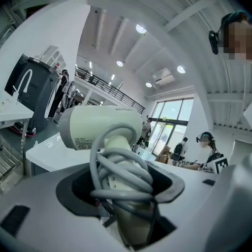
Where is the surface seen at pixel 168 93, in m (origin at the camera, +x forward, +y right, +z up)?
(4.929, 3.217, 2.450)

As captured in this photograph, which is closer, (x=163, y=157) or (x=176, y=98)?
(x=163, y=157)

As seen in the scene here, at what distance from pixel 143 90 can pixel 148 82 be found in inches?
46.58

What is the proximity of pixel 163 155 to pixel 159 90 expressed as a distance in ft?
17.40

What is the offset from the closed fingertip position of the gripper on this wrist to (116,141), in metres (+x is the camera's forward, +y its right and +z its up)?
(-0.016, -0.014, 0.033)

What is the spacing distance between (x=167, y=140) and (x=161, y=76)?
4.17 m

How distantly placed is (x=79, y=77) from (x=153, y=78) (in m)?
6.11

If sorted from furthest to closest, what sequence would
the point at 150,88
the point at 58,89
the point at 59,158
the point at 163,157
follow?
the point at 150,88, the point at 163,157, the point at 58,89, the point at 59,158

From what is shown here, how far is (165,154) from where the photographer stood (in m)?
3.40

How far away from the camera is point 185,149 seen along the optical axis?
2548 mm

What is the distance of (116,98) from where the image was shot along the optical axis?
6062mm

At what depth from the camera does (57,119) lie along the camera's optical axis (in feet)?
6.04

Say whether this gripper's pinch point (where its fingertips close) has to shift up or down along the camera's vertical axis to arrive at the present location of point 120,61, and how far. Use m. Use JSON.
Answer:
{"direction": "up", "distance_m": 4.573}

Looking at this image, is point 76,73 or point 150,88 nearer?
point 76,73

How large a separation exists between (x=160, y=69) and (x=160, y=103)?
2.81 metres

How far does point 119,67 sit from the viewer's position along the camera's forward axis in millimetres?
5701

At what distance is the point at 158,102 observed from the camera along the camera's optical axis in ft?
20.90

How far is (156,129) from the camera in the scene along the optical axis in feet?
18.12

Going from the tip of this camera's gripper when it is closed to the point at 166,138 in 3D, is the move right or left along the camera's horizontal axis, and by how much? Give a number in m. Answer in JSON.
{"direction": "right", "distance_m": 2.620}

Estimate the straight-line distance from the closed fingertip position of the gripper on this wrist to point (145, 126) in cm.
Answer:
285.9

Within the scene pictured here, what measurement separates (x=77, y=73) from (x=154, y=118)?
771.2 centimetres

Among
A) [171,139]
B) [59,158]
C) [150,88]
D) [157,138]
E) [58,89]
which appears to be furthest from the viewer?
[150,88]

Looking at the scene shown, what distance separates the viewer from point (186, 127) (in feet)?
11.90

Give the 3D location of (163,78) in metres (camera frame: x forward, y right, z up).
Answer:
(4.385, 2.659, 3.305)

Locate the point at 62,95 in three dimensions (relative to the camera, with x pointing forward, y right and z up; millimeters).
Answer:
(1597, -1793, 878)

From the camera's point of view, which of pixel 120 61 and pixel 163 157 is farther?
pixel 120 61

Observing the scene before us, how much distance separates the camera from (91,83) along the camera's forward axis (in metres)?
5.36
